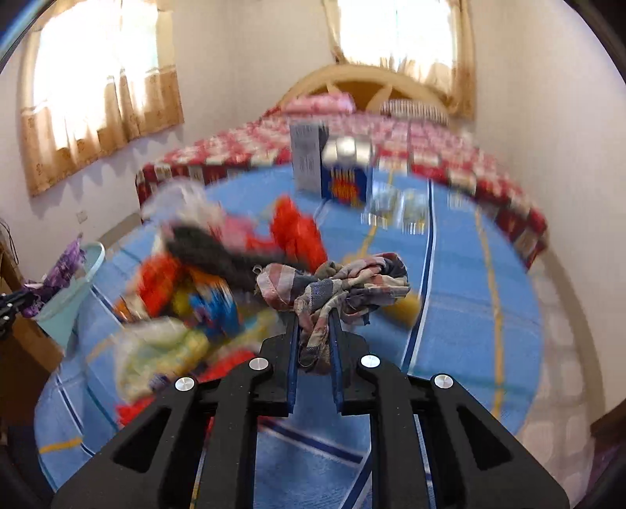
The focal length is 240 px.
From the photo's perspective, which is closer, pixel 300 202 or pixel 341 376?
pixel 341 376

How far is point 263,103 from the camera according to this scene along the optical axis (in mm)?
2435

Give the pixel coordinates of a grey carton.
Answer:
(307, 160)

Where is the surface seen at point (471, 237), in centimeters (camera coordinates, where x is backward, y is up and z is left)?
(-27.8, 2.6, -22.2)

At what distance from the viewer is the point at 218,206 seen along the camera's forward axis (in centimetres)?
22.1

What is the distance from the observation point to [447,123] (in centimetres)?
167.5

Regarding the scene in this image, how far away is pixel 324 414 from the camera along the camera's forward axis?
12.9cm

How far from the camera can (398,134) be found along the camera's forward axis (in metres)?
1.03

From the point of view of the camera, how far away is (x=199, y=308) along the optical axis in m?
0.15

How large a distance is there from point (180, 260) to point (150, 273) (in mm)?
53

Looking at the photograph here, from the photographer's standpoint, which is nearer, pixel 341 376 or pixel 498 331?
pixel 341 376

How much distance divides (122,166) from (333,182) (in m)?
1.98

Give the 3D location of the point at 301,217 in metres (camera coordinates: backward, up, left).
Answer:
(-0.263, 0.044, 0.009)

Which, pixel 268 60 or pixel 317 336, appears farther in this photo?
pixel 268 60

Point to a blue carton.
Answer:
[346,176]

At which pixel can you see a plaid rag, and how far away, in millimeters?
[336,289], 120 millimeters

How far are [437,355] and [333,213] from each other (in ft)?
0.82

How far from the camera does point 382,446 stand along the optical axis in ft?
0.14

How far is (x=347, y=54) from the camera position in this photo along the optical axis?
1.83 m

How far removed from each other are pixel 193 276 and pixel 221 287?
0.04 meters
